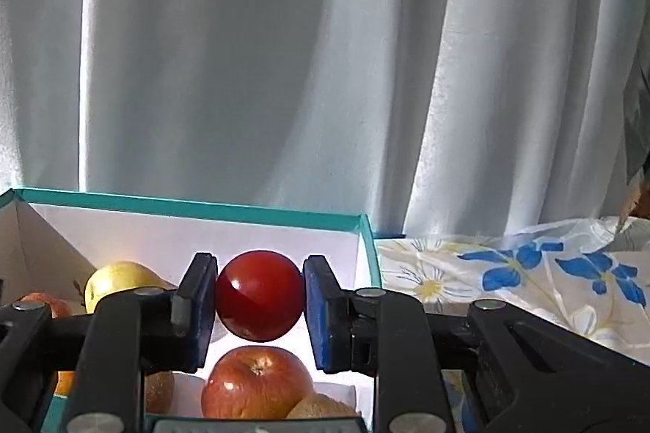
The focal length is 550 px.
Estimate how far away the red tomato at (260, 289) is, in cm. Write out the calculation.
True span ≈ 2.4 cm
Edge pixels: (260, 250), (260, 343)
Span in the image = 343 - 250 = 93 px
Depth = focal length · true span / span in the image = 550 · 2.4 / 93 = 14.2 cm
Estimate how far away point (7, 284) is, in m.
0.412
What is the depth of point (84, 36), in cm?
48.0
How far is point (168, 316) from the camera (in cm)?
10.0
